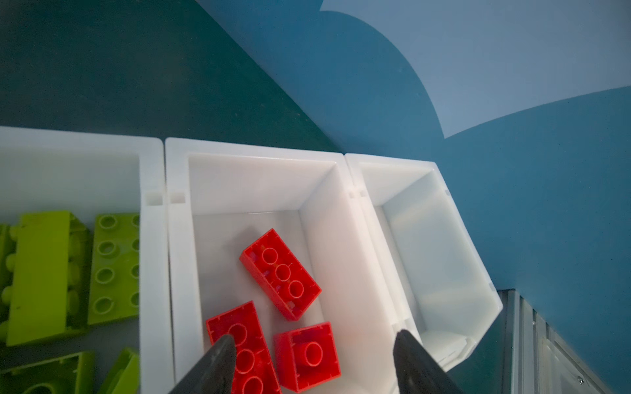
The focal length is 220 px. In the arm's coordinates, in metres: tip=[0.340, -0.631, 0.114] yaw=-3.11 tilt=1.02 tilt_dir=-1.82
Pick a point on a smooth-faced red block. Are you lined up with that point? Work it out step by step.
Smooth-faced red block: pixel (268, 259)
Where the gripper would land if it went straight down: (268, 342)
Offset right in the picture ≈ -0.004 m
Offset up in the picture ≈ 0.052 m
Picture right, in the arm's axes = (cos(yaw), sin(yaw)) = (cos(-3.11), sin(-3.11)) = (-1.000, -0.032)
Picture up, in the arm's axes = (-sin(yaw), cos(yaw)) = (0.032, -1.000)
Move = offset right × picture right + offset up × picture up = -0.004 × (-1.000, -0.032) + 0.052 × (0.032, -1.000) = (0.006, -0.052) m
Goal = tip + move = (0.340, -0.631) + (0.006, -0.052) = (0.346, -0.683) m
Length of the move = √(0.006² + (-0.052)²) = 0.052 m
Lined up (within 0.02 m)? 0.052 ≥ 0.02, so no
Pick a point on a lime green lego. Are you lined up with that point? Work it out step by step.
Lime green lego: pixel (115, 297)
Where the gripper would land if it went straight down: (268, 342)
Offset right in the picture ≈ -0.090 m
Offset up in the picture ≈ 0.021 m
Picture right, in the arm's axes = (cos(yaw), sin(yaw)) = (cos(-3.11), sin(-3.11)) = (-1.000, -0.032)
Picture up, in the arm's axes = (-sin(yaw), cos(yaw)) = (0.032, -1.000)
Move = offset right × picture right + offset up × picture up = -0.090 × (-1.000, -0.032) + 0.021 × (0.032, -1.000) = (0.091, -0.018) m
Goal = tip + move = (0.340, -0.631) + (0.091, -0.018) = (0.431, -0.649) m
Length of the move = √(0.091² + (-0.018)²) = 0.093 m
Lined up (within 0.02 m)? 0.093 ≥ 0.02, so no
